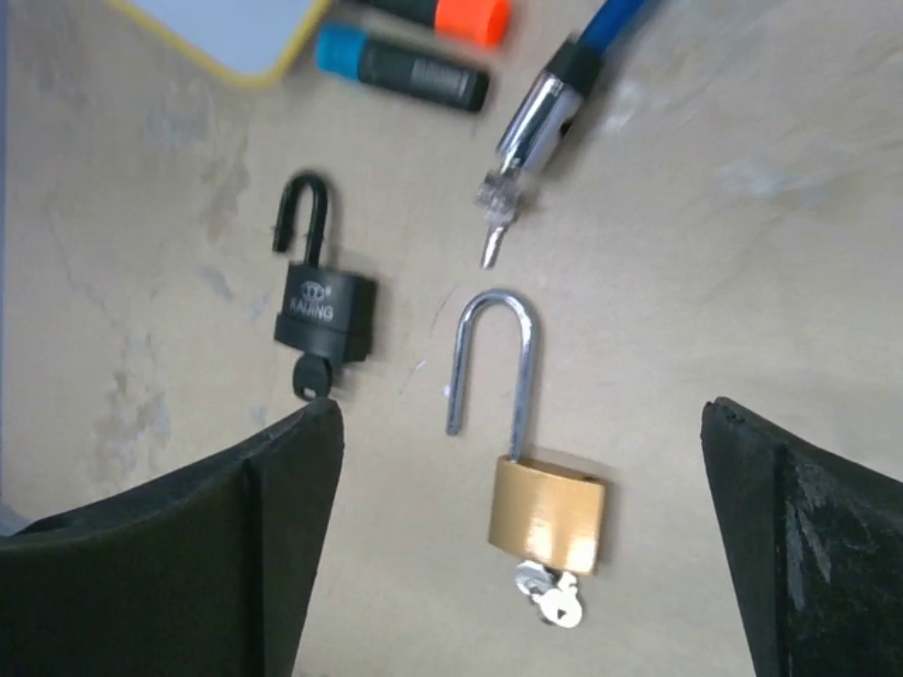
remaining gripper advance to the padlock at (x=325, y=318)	13.9 centimetres.
